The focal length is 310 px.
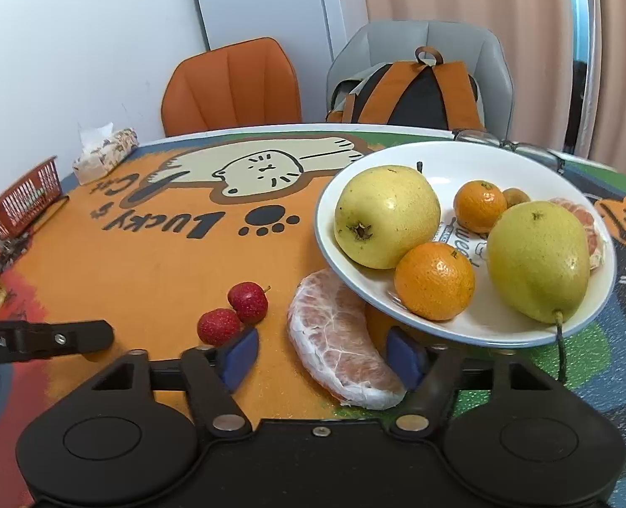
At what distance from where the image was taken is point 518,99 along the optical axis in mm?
1049

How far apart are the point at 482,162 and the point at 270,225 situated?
19.4 centimetres

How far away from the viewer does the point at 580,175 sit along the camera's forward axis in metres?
0.258

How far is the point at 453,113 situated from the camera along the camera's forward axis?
52.2 centimetres

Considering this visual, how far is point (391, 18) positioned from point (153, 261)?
1416 millimetres

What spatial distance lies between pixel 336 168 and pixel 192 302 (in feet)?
0.667

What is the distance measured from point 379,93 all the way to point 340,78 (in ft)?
0.545

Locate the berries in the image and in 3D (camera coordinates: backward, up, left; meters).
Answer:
(233, 314), at (-0.174, -0.035, 0.046)

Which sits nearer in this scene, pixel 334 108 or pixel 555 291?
pixel 555 291

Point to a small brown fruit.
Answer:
(516,197)

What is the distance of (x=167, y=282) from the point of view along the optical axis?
0.234 metres

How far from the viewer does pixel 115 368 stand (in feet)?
0.242

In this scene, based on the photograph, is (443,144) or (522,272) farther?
(443,144)

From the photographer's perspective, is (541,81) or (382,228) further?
(541,81)

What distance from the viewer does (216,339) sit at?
0.542 feet

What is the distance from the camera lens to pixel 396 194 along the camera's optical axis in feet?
0.520

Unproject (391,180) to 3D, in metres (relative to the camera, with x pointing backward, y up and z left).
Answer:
(-0.164, 0.040, -0.042)

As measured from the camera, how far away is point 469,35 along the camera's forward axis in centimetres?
53.3

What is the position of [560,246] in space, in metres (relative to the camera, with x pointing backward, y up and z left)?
(-0.111, 0.004, -0.114)
